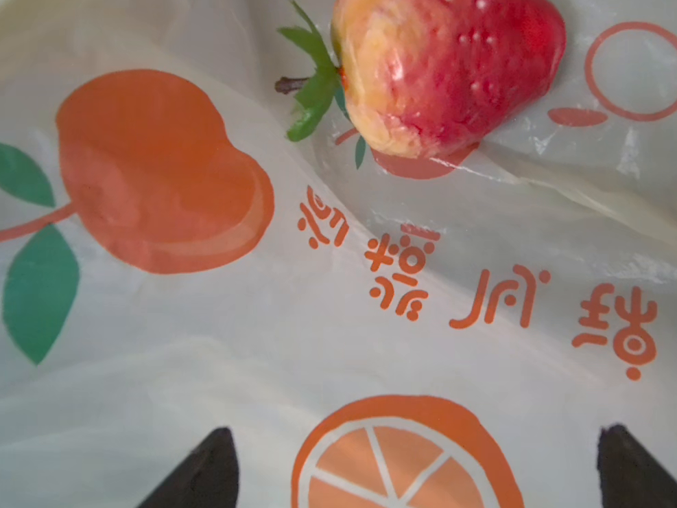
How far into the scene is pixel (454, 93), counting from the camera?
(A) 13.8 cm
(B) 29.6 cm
A
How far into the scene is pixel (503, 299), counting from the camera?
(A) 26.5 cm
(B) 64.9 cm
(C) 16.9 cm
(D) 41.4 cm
C
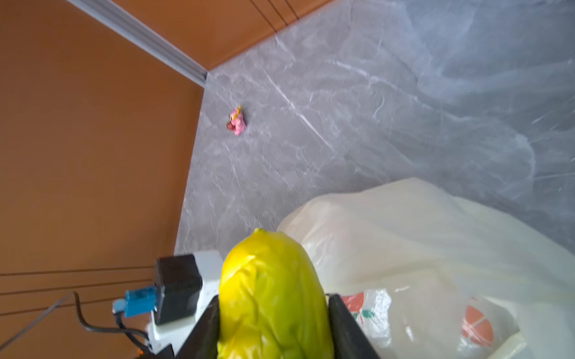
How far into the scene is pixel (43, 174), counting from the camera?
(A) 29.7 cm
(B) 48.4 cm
B
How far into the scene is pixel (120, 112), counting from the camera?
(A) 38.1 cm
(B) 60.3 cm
B
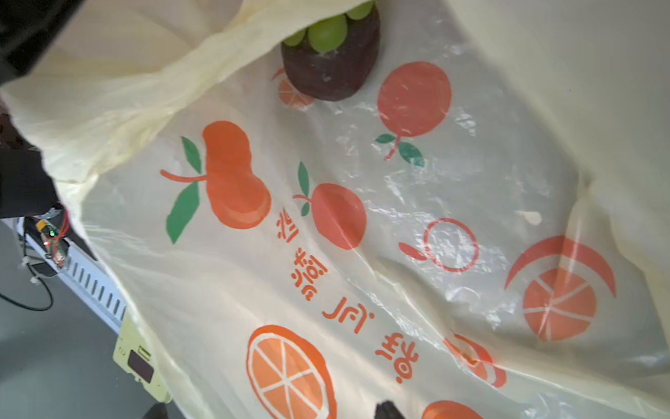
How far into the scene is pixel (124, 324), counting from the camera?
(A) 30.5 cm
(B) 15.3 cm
A
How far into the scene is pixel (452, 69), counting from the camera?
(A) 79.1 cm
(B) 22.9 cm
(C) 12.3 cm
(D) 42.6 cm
B
